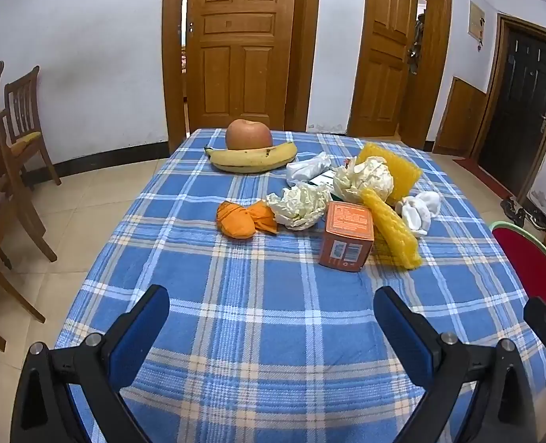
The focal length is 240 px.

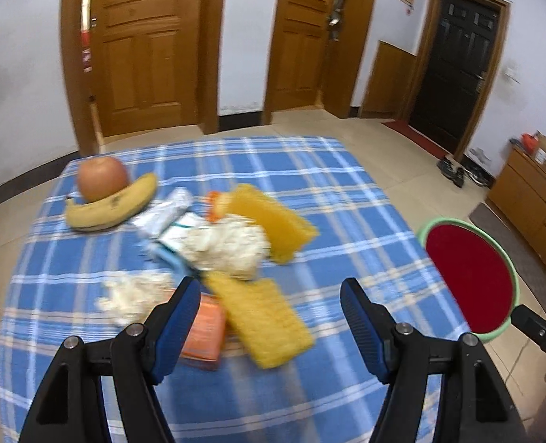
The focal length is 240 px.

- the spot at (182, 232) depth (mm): 235
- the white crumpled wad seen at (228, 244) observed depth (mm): 175
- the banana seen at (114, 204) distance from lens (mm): 237
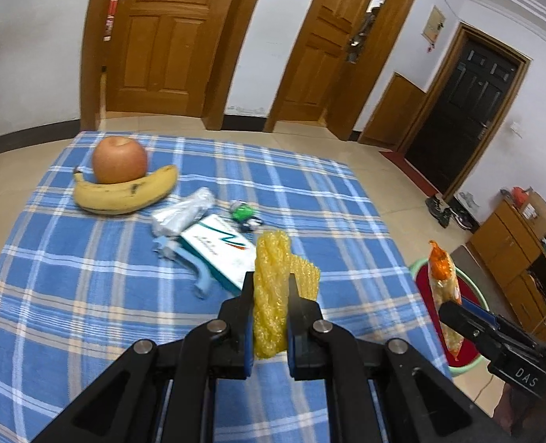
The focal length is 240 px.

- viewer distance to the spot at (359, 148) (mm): 2299
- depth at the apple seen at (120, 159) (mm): 231
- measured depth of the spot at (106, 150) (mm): 224
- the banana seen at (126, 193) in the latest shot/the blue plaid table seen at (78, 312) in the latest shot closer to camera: blue plaid table
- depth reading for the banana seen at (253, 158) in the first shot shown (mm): 335
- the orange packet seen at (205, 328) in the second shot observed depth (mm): 150
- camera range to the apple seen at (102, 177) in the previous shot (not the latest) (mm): 240
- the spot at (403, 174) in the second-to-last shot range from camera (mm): 1568
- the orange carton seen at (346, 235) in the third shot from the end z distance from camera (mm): 202
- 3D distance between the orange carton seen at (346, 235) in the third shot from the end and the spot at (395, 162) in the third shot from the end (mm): 130
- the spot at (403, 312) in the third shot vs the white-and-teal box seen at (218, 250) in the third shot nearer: white-and-teal box seen at (218, 250) in the third shot
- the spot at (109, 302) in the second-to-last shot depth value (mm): 155
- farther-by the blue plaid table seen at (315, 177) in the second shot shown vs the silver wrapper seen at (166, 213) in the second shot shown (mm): 124
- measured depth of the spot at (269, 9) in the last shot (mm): 1065
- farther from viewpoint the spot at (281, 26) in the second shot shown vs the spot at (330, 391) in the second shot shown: spot at (281, 26) in the second shot shown
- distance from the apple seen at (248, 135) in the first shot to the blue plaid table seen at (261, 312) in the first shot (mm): 261
